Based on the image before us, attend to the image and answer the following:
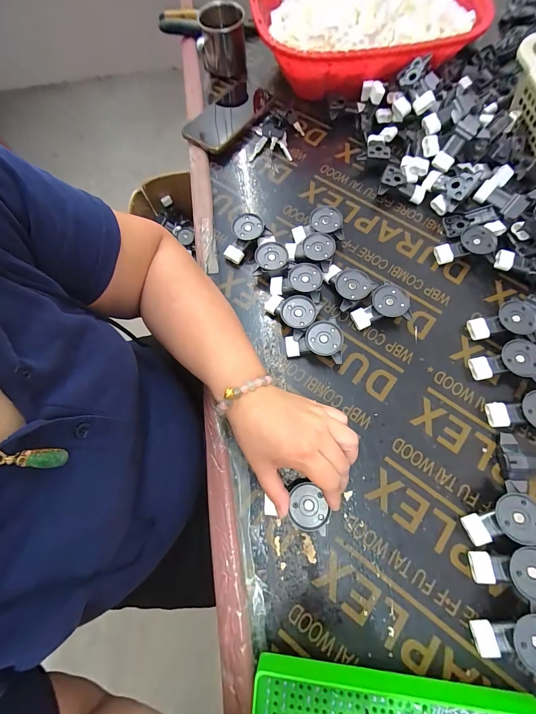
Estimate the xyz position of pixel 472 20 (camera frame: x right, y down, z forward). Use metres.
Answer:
(0.310, -0.510, 0.450)

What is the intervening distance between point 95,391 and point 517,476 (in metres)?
0.424

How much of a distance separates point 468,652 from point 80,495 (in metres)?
0.371

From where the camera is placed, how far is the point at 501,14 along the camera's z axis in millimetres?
560

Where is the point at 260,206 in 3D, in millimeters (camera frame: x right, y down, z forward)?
(-12, -228, 451)

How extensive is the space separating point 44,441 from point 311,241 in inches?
13.92

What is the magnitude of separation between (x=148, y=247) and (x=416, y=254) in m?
0.352

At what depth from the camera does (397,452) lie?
0.336 meters

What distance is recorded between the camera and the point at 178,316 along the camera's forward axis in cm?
31.9

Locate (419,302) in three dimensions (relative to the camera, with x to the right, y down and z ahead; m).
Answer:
(0.198, -0.071, 0.388)

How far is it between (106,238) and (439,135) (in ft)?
1.523

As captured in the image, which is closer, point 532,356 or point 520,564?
point 520,564

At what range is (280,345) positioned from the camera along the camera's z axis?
38.2 centimetres

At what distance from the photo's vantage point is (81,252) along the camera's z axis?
0.258 metres

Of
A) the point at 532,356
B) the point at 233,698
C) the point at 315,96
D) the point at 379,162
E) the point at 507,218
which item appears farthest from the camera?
the point at 315,96

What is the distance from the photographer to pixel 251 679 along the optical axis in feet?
0.879

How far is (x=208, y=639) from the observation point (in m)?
0.780

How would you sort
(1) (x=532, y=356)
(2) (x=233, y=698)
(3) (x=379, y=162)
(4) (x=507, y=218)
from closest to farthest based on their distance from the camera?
(2) (x=233, y=698)
(1) (x=532, y=356)
(4) (x=507, y=218)
(3) (x=379, y=162)

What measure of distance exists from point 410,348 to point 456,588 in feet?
0.824

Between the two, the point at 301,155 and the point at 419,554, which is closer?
the point at 419,554

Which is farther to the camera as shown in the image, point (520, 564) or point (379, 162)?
point (379, 162)

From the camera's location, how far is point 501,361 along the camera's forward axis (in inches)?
13.58

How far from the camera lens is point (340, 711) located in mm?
257
